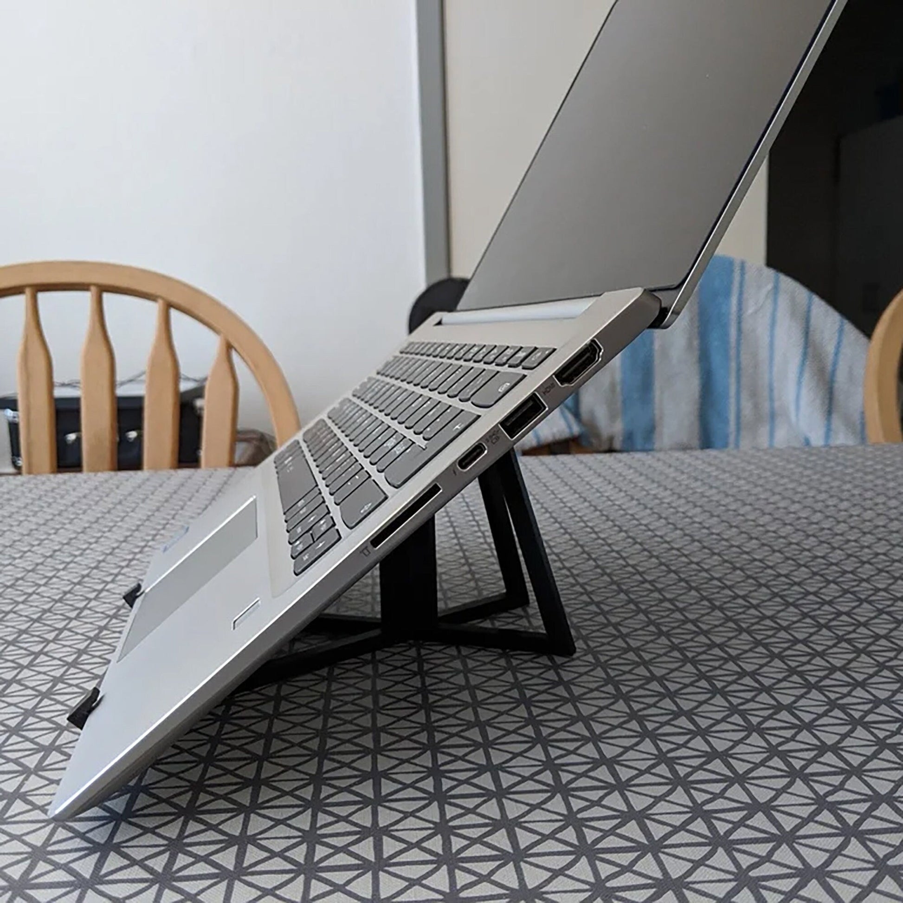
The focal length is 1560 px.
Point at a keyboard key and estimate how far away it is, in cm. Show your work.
Pixel: (428, 451)
Edges: (386, 481), (474, 414)
Apparent size = √((474 − 386)² + (481 − 414)²) = 111 px
Physical size ≈ 3.1 cm
Depth = focal length × physical size / apparent size = 1560 × 3.1 / 111 = 43.6 cm
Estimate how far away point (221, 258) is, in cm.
211.3
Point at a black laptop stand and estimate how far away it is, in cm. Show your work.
Pixel: (422, 592)
Edges: (238, 687), (545, 549)
Apparent size = √((545 − 238)² + (687 − 549)²) = 337 px
Physical size ≈ 11.4 cm
Depth = focal length × physical size / apparent size = 1560 × 11.4 / 337 = 52.8 cm
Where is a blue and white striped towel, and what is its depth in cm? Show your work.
Pixel: (732, 373)
Edges: (550, 419), (867, 343)
Apparent size = √((867 − 550)² + (419 − 343)²) = 326 px
Physical size ≈ 34.0 cm
Depth = focal length × physical size / apparent size = 1560 × 34.0 / 326 = 162.7 cm
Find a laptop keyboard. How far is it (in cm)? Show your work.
Pixel: (387, 434)
Edges: (287, 518), (550, 348)
Apparent size = √((550 − 287)² + (518 − 348)²) = 313 px
Physical size ≈ 9.7 cm
Depth = focal length × physical size / apparent size = 1560 × 9.7 / 313 = 48.3 cm
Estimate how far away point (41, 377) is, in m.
1.120
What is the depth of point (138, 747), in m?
0.406
